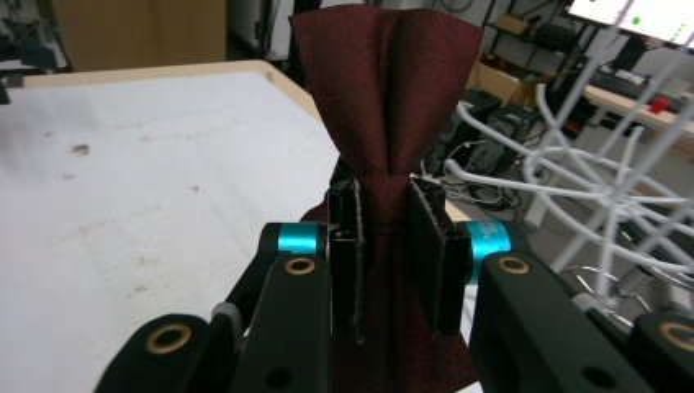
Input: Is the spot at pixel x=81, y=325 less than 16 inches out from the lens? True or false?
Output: true
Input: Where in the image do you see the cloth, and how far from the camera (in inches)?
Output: x=385, y=89, 4 inches
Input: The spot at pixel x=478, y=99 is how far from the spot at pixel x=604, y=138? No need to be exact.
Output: 22 inches
